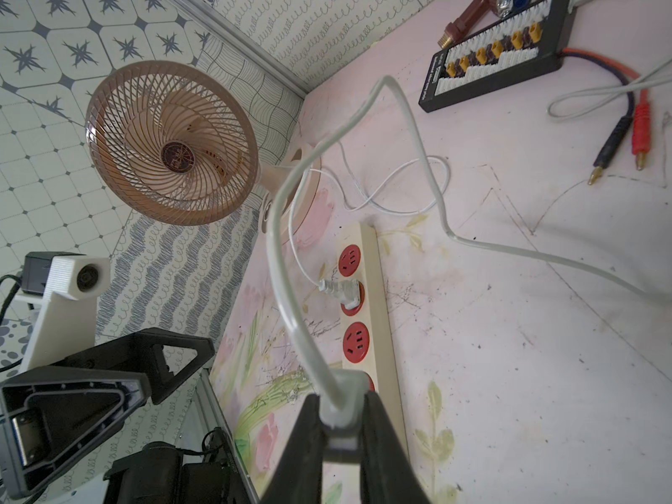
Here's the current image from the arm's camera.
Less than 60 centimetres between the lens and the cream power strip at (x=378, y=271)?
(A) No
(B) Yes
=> (B) Yes
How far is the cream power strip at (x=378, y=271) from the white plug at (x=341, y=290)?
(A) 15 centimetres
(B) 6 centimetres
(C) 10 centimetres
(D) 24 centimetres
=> (B) 6 centimetres
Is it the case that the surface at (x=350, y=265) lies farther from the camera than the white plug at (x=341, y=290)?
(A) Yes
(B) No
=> (A) Yes
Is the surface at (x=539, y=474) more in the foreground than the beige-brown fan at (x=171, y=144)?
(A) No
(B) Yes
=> (B) Yes
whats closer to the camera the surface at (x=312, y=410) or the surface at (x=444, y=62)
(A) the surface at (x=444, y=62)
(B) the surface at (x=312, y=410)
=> (B) the surface at (x=312, y=410)
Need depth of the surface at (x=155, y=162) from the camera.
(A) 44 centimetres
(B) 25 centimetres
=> (A) 44 centimetres
